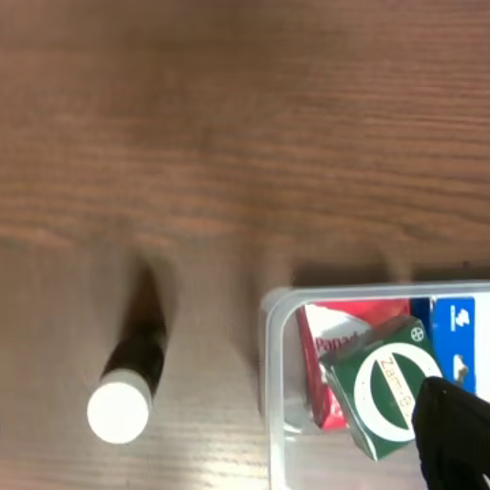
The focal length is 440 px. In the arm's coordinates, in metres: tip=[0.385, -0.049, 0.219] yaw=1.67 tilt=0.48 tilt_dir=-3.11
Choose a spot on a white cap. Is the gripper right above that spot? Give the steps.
White cap: pixel (119, 403)
Going straight down, the gripper lands at: (180, 298)
Offset right in the picture ≈ -0.029 m
Offset up in the picture ≈ -0.039 m
Picture right, in the arm's axes = (cos(yaw), sin(yaw)) = (cos(1.67), sin(1.67)) = (-0.099, 0.995)
Picture up, in the arm's axes = (-sin(yaw), cos(yaw)) = (-0.995, -0.099)
Move = offset right · picture right + offset up · picture up = -0.029 · (-0.099, 0.995) + (-0.039) · (-0.995, -0.099) = (0.042, -0.025) m
Target = tip + move = (0.385, -0.049) + (0.042, -0.025) = (0.427, -0.074) m
Distance to move = √(0.042² + (-0.025)²) = 0.049 m
Lined up (within 0.02 m)? 0.049 ≥ 0.02, so no
